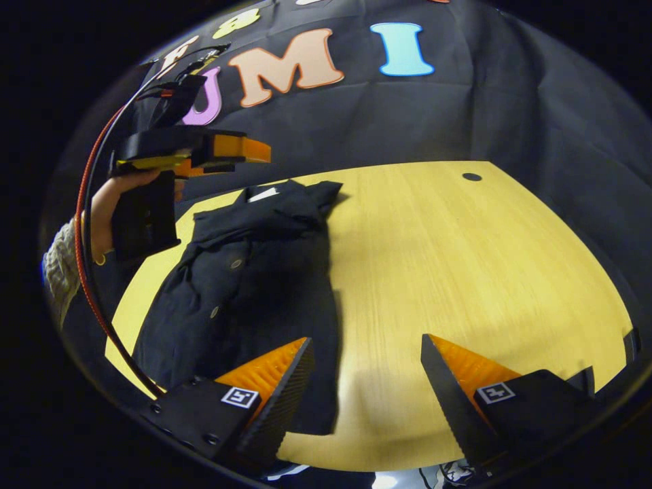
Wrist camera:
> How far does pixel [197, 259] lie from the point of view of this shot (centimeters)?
around 40.9 cm
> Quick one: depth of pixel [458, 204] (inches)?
around 15.2 in
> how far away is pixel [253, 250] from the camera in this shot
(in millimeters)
around 382 mm
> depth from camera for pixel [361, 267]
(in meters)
around 0.308 m
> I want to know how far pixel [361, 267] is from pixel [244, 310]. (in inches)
around 7.0 in
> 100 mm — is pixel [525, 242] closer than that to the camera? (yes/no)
no
